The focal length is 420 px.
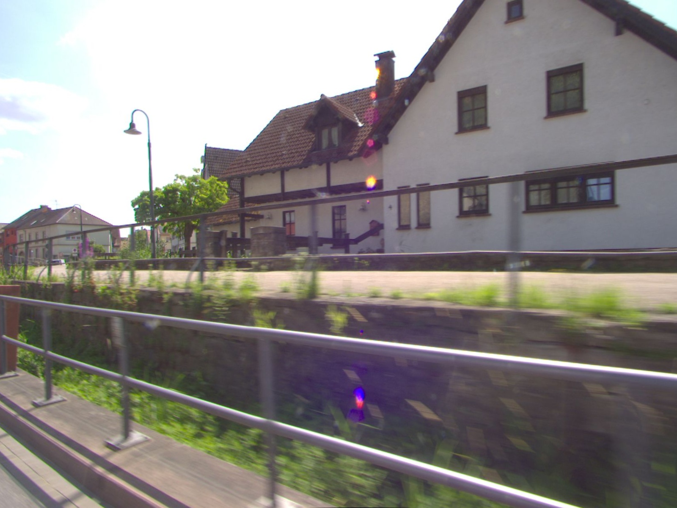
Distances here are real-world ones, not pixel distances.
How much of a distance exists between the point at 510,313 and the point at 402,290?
1674 millimetres

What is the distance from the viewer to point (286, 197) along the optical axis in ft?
57.9

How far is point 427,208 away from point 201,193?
21529mm

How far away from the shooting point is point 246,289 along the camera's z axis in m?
4.81

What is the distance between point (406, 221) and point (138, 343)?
10.0 metres

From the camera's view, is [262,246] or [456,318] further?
[262,246]

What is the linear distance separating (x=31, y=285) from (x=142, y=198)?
1753 centimetres

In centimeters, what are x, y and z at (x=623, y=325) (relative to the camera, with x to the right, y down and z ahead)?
(181, 44, 254)

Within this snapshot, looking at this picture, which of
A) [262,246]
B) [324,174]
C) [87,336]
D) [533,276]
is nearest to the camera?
[533,276]

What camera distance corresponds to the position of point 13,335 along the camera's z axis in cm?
576

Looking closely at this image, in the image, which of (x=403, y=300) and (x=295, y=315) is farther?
(x=295, y=315)

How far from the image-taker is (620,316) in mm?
2679

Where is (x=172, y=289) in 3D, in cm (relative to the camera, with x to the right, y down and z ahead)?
(-240, 50, 616)

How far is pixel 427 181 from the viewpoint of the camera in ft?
45.2

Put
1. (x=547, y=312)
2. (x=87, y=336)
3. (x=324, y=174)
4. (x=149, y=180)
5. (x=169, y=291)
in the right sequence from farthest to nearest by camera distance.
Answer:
(x=324, y=174) > (x=149, y=180) > (x=87, y=336) > (x=169, y=291) > (x=547, y=312)

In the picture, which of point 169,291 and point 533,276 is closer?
point 169,291

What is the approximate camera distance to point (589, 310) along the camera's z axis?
2783 millimetres

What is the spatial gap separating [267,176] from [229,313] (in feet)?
46.7

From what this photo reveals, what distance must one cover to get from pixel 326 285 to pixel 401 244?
707cm

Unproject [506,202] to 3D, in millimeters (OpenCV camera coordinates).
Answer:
(5079, -1480, 12310)

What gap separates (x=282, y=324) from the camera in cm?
418

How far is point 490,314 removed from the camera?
115 inches

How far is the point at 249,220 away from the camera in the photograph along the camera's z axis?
21051 millimetres
